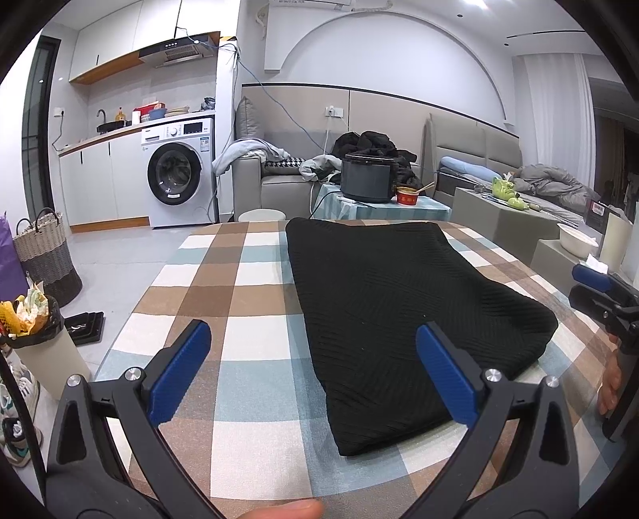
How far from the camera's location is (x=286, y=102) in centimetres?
212.4

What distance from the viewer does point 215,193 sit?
1.818 metres

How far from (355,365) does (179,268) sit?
0.312 meters

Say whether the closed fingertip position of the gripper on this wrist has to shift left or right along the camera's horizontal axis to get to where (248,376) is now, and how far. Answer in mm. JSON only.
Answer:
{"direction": "left", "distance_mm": 56}

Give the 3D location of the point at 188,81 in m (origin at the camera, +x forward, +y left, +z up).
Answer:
(1.874, 1.293, 1.756)

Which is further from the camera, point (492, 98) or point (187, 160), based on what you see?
point (492, 98)

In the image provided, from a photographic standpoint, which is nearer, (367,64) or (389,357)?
(389,357)

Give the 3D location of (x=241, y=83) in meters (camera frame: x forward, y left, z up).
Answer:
(1.864, 0.669, 1.575)

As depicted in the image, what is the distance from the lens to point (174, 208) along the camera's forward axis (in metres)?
1.769

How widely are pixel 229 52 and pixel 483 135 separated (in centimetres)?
327.4

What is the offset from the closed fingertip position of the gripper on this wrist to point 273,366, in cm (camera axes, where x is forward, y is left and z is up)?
(7.4, 3.5, -7.1)

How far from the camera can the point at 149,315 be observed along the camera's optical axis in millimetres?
248

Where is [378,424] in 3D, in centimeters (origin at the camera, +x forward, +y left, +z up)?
(13.0, -4.4, -11.7)

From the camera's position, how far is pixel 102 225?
69.90 inches

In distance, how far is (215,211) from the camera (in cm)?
188.2

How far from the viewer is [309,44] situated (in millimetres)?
1920

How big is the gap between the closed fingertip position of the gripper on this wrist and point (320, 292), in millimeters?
139

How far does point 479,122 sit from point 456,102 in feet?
1.603

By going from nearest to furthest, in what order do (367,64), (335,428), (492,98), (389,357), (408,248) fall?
(335,428) → (389,357) → (408,248) → (367,64) → (492,98)

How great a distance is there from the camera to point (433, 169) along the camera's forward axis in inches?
98.00

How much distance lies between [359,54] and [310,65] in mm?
587

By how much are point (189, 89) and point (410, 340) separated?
280.6 centimetres

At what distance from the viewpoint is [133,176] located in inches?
65.00

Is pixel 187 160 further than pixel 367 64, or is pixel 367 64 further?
pixel 367 64

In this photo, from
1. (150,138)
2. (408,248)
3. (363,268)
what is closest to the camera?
(363,268)

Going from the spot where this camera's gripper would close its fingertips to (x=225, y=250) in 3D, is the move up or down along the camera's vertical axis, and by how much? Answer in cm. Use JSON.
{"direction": "up", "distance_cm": 3.4}

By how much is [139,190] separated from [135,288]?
3.669 ft
